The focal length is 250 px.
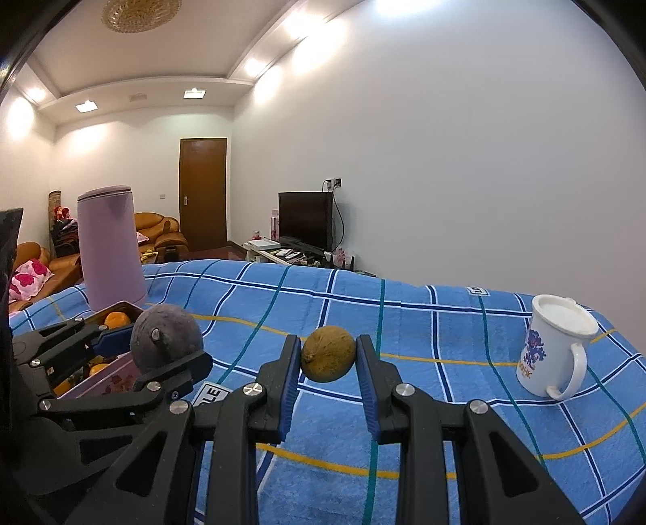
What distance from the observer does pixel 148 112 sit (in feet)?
8.904

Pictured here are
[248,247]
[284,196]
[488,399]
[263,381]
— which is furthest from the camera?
[248,247]

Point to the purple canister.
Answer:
(111,246)

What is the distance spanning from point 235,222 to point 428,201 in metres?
3.392

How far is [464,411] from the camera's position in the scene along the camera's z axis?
0.065 metres

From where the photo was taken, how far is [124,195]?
0.302 metres

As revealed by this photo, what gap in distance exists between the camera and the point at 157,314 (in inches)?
4.69

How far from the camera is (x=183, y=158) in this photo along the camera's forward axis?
3.412 m

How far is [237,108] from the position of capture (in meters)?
3.448

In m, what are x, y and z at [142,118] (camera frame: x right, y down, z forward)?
(-3.135, -2.723, 2.681)

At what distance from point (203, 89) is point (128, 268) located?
160.89 inches

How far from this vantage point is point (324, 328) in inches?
4.65

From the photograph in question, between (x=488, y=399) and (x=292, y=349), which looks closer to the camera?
(x=292, y=349)

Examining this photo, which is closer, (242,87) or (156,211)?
(242,87)

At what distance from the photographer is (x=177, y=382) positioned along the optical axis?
102 millimetres

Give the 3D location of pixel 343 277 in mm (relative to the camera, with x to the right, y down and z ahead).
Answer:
(27, -1, 375)

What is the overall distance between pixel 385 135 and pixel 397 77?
0.442m

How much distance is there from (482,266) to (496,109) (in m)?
0.822

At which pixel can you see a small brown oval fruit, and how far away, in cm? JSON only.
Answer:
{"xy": [328, 354], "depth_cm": 10.8}
